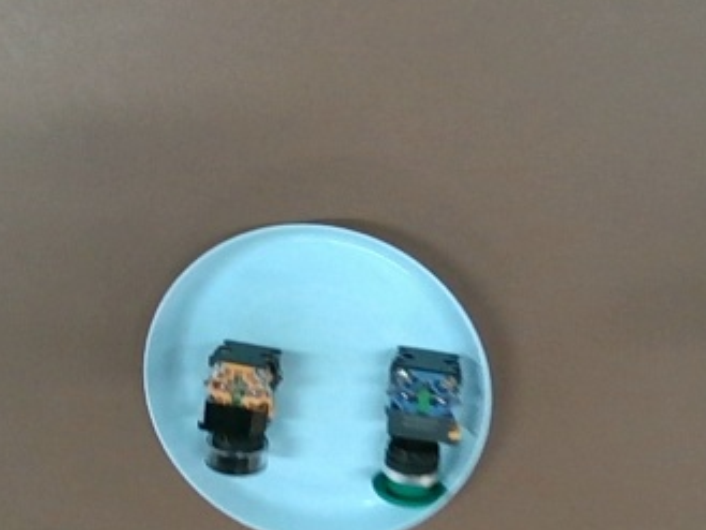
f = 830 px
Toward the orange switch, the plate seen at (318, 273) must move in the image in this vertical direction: down.
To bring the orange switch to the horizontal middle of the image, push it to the right.
